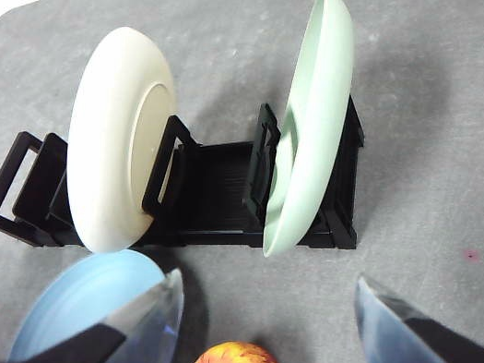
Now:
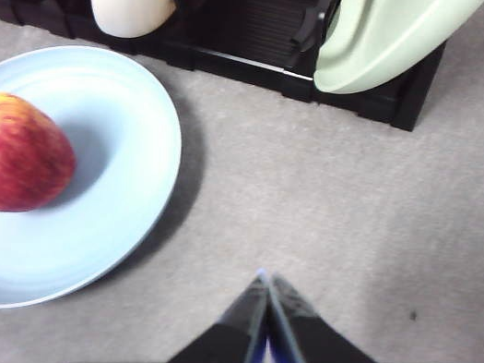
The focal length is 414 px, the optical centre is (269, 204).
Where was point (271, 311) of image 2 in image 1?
on the gripper
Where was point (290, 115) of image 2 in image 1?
[261, 262]
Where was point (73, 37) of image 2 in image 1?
hidden
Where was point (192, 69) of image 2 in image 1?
[183, 246]
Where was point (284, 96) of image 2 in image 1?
[252, 247]
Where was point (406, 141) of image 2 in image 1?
[353, 259]
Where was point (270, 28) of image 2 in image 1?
[232, 193]
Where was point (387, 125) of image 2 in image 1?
[335, 248]
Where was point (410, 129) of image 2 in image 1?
[354, 247]
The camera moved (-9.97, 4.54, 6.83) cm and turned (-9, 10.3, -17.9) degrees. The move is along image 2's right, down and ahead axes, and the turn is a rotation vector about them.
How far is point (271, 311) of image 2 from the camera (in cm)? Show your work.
Match in image 1: it moves with the camera, so can't triangulate
Estimated depth ~ 11.2 cm
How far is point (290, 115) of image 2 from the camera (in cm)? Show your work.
Match in image 1: (261, 262)
Lens distortion: small
Corrected for the turn = (261, 262) rotated by (9, -10.3, 17.9) degrees = (179, 181)
Disparity in x = 179 - 290 = -111 px
Pixels from centre = 179 - 269 = -90 px
Depth = (focal length * move right - pixels from centre * move ahead) / disparity = (414 * (-9.97) - (-90) * 6.83) / (-111) = (-4127.58 - (-614.7)) / (-111) = -3512.88 / (-111) = 31.6 cm
